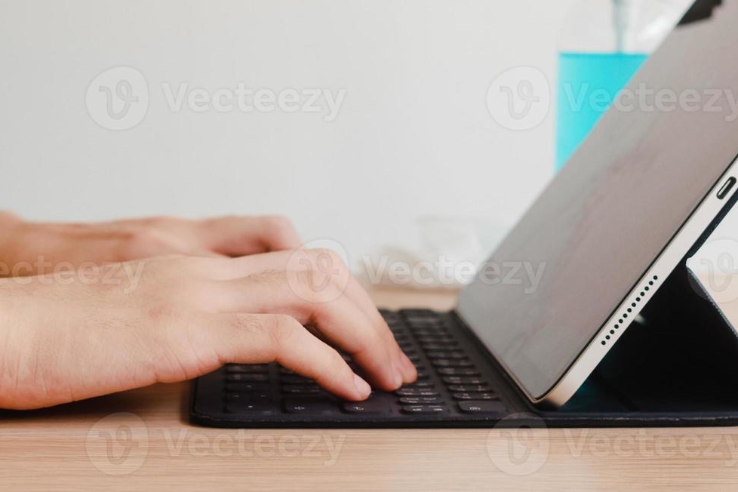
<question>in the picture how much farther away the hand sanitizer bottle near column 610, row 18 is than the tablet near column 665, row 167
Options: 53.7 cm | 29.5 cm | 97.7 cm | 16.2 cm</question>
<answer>29.5 cm</answer>
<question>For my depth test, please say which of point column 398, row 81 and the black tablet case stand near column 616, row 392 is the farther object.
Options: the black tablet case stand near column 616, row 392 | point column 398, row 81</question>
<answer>point column 398, row 81</answer>
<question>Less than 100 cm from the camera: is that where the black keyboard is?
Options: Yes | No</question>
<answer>Yes</answer>
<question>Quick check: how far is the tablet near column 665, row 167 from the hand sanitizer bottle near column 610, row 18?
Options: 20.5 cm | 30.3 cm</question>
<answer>30.3 cm</answer>
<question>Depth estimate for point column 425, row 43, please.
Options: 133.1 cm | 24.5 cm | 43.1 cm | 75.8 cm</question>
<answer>133.1 cm</answer>
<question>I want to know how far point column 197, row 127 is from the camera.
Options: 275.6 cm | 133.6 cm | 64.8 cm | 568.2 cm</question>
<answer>133.6 cm</answer>
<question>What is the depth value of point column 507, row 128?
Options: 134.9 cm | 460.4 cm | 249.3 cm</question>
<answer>134.9 cm</answer>
